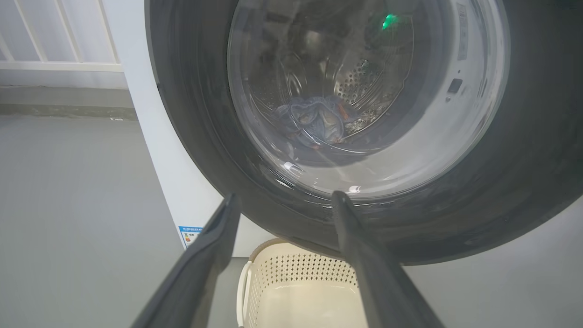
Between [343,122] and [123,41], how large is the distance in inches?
14.72

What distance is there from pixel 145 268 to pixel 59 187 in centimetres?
48.6

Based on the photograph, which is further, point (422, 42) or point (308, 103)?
point (308, 103)

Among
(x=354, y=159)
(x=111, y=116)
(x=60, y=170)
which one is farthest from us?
(x=111, y=116)

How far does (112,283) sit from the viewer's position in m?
0.501

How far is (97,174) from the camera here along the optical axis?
2.611 feet

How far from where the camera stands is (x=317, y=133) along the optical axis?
455 mm

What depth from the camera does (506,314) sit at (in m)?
0.515

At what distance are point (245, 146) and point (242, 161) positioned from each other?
0.027 meters

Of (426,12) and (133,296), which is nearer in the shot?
(426,12)

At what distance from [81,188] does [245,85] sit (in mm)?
753

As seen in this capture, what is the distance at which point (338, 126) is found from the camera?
1.479 feet

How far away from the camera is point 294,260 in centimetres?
51.9

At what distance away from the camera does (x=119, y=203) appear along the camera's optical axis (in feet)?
2.293

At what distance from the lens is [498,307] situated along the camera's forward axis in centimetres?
53.0

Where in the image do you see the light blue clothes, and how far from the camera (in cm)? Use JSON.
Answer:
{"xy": [316, 123], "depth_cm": 45.2}

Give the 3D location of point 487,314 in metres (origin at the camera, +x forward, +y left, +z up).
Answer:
(0.514, -0.483, -0.370)

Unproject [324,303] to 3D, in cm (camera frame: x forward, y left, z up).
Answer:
(50.7, -7.6, -32.3)
